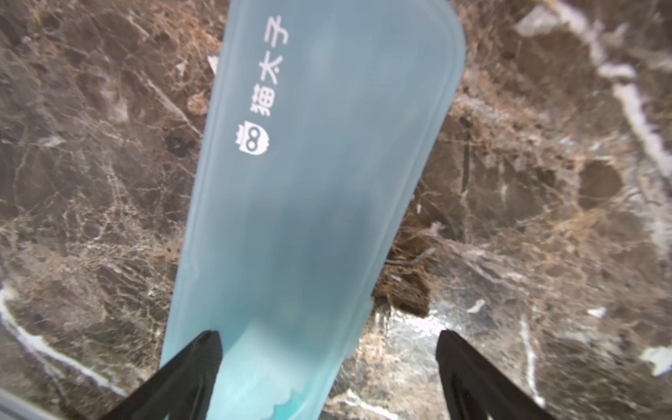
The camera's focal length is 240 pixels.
Input: In this picture, how far from the camera is the spot at column 106, row 92?
Output: That's 0.098 meters.
Input: So how far away from us is the spot at column 51, row 312 in this picture?
Output: Estimated at 0.126 meters.
Input: Find the depth of the spot at column 161, row 399.
Output: About 0.063 meters.
